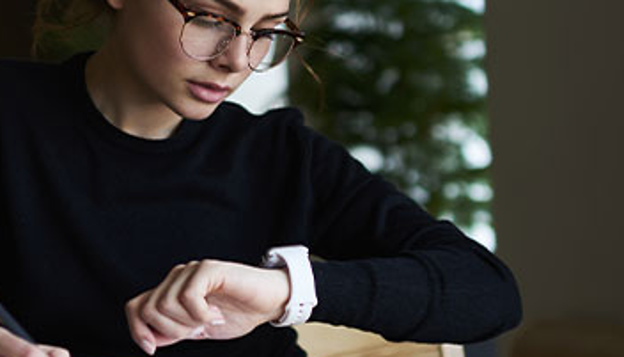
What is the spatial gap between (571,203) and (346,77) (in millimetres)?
1363

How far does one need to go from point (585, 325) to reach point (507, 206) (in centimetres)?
44

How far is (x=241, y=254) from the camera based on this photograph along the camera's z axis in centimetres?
140

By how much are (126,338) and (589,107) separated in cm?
158

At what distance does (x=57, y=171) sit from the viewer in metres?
1.35

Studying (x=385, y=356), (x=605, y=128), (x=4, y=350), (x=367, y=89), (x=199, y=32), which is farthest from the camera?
(x=367, y=89)

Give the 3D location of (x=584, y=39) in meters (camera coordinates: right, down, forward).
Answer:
(0.59, -0.30, 2.64)

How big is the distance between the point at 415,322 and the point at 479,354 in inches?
64.3

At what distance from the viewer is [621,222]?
2556mm

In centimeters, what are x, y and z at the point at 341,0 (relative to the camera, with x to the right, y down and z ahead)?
(10, -60, 396)

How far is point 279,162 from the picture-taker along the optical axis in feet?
4.80

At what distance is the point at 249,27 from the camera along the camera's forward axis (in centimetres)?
127

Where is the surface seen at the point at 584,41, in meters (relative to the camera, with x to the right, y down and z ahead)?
(0.59, -0.30, 2.64)

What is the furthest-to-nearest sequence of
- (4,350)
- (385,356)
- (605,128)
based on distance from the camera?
(605,128) > (385,356) > (4,350)

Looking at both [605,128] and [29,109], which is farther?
[605,128]

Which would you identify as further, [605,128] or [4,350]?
[605,128]

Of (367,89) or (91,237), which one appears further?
(367,89)

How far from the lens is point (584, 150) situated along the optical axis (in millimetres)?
2660

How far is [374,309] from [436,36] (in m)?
2.88

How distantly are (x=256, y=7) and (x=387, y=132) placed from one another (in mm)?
2732

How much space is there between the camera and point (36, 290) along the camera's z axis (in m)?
1.31

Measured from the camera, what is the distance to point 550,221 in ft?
9.18

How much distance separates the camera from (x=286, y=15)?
51.5 inches
